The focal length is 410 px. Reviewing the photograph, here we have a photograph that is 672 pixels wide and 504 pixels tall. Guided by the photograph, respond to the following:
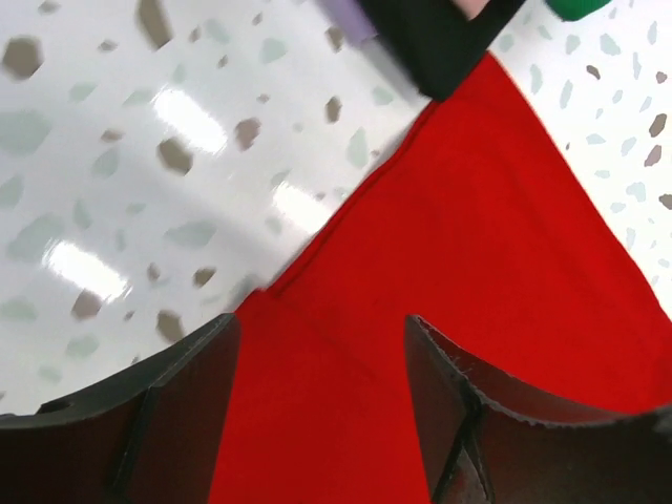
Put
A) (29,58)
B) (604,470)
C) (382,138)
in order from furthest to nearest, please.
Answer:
(382,138) → (29,58) → (604,470)

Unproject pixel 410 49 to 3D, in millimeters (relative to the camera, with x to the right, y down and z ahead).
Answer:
(35, -106, 209)

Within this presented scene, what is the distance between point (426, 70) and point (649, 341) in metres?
0.296

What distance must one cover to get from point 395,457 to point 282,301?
135mm

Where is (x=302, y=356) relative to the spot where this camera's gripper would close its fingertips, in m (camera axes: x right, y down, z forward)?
(-0.016, 0.036, 0.097)

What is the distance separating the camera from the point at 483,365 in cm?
9.6

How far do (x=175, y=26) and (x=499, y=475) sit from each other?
230 mm

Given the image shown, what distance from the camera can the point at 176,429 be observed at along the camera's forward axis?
0.090 m

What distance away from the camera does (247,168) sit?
0.728 ft

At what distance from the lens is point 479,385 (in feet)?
0.275

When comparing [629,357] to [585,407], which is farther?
[629,357]

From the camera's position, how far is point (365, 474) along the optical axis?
0.884 ft

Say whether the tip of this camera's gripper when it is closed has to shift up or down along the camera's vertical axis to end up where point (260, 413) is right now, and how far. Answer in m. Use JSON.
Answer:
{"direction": "down", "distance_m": 0.069}

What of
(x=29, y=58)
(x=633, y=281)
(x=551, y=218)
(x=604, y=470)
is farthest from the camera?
(x=633, y=281)

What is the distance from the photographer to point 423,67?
0.702 ft

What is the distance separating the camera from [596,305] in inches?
12.31

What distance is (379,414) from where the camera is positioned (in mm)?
266

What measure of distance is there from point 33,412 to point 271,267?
14.2 cm

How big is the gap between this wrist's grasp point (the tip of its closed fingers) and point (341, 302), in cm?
10.1

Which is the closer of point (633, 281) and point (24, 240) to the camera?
point (24, 240)

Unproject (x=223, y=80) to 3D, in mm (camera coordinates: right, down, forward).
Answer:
(-62, -91, 212)

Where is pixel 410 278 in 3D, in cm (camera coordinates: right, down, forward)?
(4.3, 1.5, 26.0)

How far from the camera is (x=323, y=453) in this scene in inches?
10.13

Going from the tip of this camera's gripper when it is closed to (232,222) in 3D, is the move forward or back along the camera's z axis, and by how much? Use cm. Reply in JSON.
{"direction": "forward", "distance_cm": 7.6}

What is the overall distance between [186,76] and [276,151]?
0.191 ft

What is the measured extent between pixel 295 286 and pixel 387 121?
11.1 centimetres
